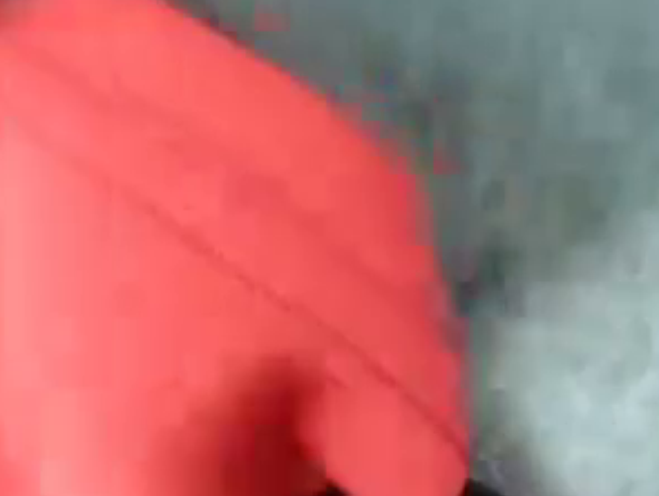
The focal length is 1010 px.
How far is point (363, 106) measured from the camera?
129 millimetres

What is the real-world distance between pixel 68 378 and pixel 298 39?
2.02 inches

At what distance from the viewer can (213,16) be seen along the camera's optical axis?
0.125 meters

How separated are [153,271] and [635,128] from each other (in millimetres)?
63

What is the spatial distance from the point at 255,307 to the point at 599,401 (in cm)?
5.5

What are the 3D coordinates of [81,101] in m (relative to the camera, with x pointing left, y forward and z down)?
(0.027, 0.120, -0.016)

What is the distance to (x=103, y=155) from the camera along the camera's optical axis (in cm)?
12.2

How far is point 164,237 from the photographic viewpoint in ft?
0.408

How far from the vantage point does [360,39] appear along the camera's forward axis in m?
0.125

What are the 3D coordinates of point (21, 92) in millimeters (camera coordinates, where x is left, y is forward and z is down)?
(34, 120, -17)

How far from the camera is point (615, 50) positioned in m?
0.124

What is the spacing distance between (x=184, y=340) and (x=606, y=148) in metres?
0.059

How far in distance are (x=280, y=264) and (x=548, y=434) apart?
0.173ft

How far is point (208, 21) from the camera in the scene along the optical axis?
0.124 metres

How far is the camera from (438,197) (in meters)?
0.134

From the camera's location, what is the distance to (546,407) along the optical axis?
0.482 ft

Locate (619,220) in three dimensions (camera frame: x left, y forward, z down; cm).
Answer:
(-3.9, 13.4, -0.4)
